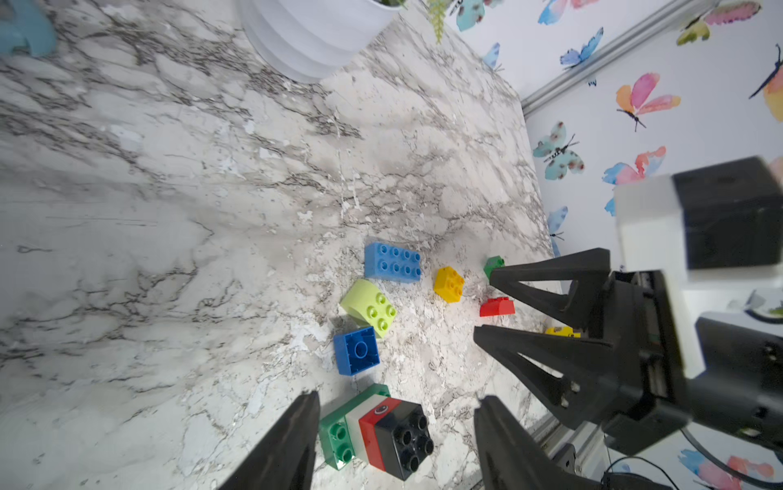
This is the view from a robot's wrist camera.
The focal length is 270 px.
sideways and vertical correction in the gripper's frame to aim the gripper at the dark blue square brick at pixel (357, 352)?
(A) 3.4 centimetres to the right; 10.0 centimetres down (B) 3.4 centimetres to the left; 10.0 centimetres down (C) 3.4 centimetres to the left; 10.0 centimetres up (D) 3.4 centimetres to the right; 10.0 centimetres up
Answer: B
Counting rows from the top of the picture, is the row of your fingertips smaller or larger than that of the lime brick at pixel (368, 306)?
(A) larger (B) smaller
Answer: A
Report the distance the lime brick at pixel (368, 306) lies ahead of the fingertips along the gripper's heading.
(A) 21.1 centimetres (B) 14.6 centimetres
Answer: B
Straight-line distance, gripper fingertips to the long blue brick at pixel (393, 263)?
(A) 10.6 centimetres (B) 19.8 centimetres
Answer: B
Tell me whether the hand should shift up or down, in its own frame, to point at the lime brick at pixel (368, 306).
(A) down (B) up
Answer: A
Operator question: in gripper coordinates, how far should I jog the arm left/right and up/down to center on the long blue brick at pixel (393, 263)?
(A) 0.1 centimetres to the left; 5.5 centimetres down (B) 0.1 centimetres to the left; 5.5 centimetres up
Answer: A
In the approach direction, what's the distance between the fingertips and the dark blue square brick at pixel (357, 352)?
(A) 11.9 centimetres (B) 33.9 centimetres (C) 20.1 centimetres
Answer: A
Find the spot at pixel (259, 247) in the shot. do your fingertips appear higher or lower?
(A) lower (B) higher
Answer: A
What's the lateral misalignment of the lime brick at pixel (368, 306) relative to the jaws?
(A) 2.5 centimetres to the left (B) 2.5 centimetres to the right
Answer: A
